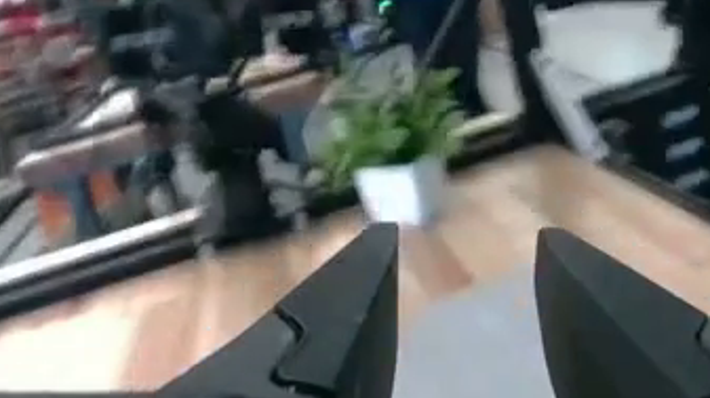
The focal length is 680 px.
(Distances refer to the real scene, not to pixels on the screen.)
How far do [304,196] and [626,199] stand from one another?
351 millimetres

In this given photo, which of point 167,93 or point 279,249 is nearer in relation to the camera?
point 167,93

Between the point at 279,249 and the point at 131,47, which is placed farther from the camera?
the point at 279,249

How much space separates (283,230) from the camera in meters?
0.801

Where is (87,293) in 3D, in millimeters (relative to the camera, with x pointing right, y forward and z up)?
(-303, 820, -106)

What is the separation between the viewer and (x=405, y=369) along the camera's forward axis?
0.492m

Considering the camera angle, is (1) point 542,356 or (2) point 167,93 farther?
(2) point 167,93

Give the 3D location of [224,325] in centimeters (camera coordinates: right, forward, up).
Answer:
(-11.6, 64.2, -11.3)

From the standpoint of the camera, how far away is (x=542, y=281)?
101 mm

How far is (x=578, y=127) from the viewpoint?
0.704 metres

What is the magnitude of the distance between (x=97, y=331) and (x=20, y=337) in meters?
0.105

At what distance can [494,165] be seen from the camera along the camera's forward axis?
2.664ft

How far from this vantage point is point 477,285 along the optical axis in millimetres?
565

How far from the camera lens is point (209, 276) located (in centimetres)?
75.7

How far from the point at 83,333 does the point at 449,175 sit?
430 mm

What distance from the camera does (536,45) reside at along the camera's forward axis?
2.453 ft

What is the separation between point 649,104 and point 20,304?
73.0 cm

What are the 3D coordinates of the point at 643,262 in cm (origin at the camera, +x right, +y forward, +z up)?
(22.7, 52.2, -5.0)

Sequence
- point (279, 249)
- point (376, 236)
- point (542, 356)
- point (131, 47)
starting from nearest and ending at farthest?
point (376, 236) → point (542, 356) → point (131, 47) → point (279, 249)

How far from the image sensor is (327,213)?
80.0cm

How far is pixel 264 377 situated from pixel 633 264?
516 millimetres

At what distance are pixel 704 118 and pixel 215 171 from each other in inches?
20.65

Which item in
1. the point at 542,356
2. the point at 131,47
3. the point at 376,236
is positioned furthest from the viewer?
the point at 131,47
